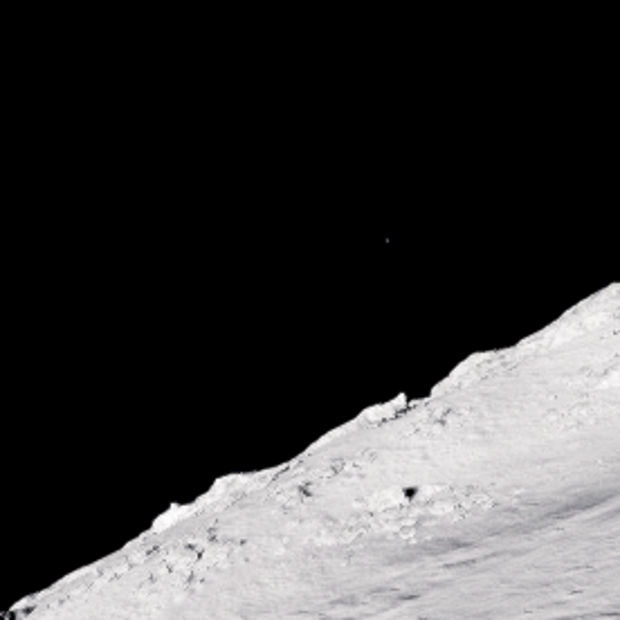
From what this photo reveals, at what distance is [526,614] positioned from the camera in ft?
67.4

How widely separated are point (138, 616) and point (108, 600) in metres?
6.33

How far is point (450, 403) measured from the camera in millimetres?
59199

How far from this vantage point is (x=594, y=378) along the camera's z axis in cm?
5271

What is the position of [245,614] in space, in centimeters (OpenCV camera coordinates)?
(-334, 1598, 3504)

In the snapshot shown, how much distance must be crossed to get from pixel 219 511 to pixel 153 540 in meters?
7.33

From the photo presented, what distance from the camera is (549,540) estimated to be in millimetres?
27815

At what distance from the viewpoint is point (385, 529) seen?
1554 inches

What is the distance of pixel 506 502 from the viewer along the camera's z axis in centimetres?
3767

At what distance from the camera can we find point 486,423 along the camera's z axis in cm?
5195

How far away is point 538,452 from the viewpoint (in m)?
43.8

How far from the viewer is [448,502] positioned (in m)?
39.8

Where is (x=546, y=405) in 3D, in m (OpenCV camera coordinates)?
(16.60, 7.26, 51.06)

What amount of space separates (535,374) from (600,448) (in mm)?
18117

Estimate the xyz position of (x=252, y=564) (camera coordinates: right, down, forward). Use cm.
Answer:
(-346, 1551, 4091)
